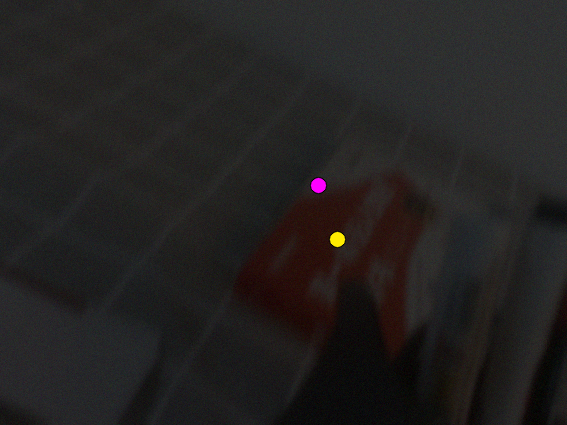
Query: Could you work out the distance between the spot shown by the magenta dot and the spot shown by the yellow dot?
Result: Approx. 5.0 cm
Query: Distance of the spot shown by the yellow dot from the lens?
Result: Approx. 30.3 cm
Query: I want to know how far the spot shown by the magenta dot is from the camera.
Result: Approx. 33.8 cm
